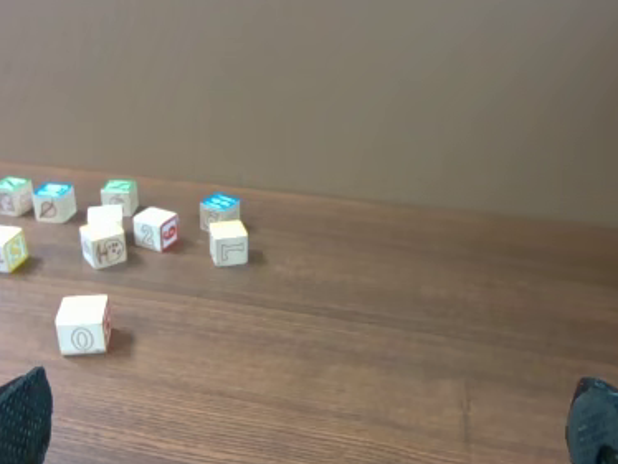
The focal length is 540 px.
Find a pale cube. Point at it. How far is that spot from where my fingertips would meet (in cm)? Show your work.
Where the fingertips would meet: pixel (309, 403), depth ≈ 9.5 cm
Pale cube: pixel (81, 317), depth ≈ 36.0 cm
Ahead = object depth − fingertip depth = 36.0 − 9.5 = 26.5 cm
Right of the fingertips ≈ -15.4 cm
Down from the fingertips ≈ 4.0 cm
Total distance = √(ahead² + right² + down²) = √(26.5² + (-15.4)² + 4.0²) = 30.9 cm
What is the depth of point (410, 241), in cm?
54.7
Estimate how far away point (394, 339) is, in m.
0.404
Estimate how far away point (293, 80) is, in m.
0.594
